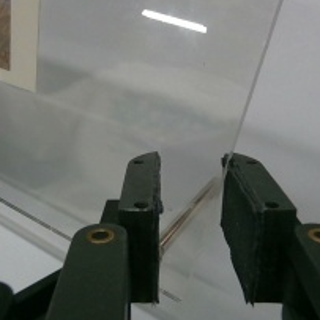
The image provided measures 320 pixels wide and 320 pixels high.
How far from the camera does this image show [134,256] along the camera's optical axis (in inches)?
3.13

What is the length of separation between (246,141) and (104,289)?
14.4 cm

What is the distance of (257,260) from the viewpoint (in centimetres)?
7.7

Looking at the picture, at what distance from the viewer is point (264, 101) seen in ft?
0.66

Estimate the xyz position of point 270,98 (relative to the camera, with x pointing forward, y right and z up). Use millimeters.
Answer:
(201, 65, 36)

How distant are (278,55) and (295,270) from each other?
7.24 inches

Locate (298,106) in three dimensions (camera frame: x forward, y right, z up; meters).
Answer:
(0.196, 0.080, 0.031)

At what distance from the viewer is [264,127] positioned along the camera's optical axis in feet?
0.62

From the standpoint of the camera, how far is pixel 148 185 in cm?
9.1

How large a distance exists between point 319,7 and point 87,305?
270 mm

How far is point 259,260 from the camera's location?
7.7cm

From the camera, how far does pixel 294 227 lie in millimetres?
75

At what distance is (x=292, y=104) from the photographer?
0.646 feet

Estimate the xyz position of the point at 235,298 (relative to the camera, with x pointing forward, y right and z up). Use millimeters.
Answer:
(141, 31, -57)

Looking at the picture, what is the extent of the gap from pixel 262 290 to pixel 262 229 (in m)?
0.01

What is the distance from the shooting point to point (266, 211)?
0.246 ft
